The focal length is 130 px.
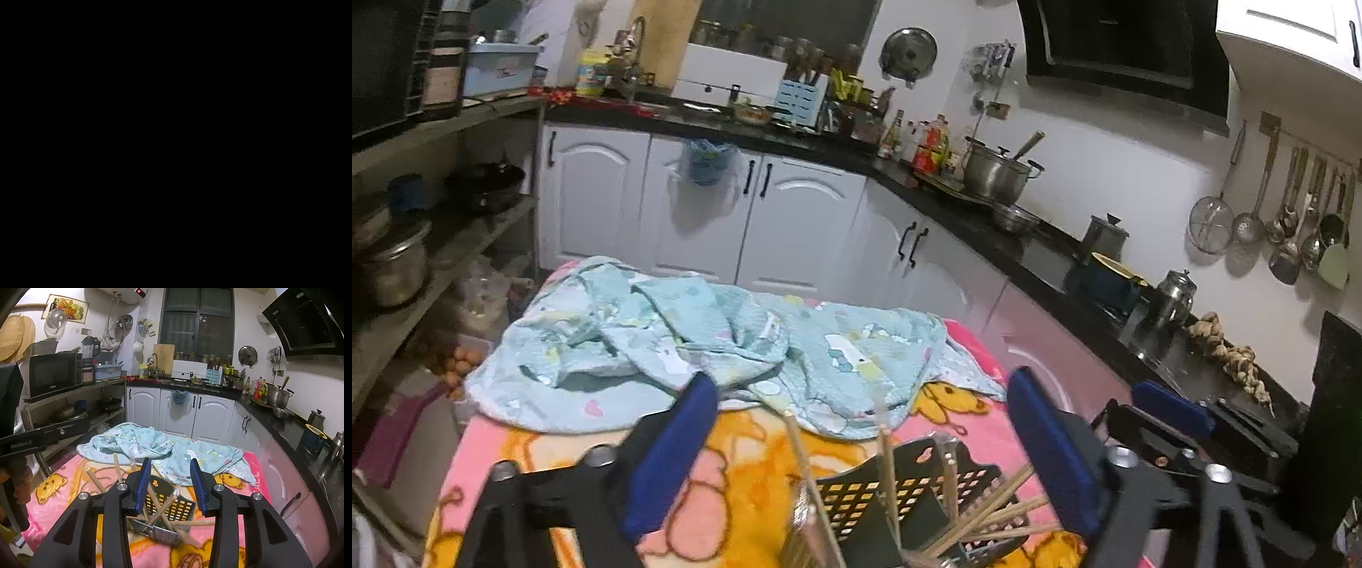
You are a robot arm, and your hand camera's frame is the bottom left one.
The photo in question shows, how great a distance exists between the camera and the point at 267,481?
0.471 m

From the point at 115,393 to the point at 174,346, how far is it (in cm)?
105.3

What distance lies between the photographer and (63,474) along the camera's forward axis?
35.2cm

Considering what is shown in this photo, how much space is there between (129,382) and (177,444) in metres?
1.187

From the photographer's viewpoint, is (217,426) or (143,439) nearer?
(143,439)

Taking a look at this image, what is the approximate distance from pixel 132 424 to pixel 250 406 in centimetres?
84.2

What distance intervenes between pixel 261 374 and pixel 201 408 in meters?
1.127

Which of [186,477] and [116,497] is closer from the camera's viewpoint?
[116,497]

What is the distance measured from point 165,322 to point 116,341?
881 millimetres

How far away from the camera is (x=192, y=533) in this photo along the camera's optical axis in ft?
0.827

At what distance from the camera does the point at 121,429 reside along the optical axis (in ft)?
2.222

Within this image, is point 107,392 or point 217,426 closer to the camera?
point 217,426

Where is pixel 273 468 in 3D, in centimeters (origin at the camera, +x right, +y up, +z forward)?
(47.0, -18.2, 45.7)

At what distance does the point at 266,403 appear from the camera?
910mm

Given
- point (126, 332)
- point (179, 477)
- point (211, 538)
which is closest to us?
point (211, 538)

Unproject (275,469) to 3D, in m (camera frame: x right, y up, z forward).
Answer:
(0.468, -0.181, 0.439)

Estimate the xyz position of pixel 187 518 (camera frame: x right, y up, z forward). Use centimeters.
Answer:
(3.5, -19.6, 23.7)

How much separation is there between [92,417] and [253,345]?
2253 millimetres

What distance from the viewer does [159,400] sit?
4.790 ft

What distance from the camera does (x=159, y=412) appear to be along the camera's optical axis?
1.515 meters

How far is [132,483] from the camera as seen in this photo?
0.080 meters

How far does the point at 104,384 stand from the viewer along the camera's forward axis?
3.510 ft

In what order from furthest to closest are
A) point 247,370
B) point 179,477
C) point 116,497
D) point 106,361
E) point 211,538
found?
point 247,370
point 106,361
point 179,477
point 211,538
point 116,497
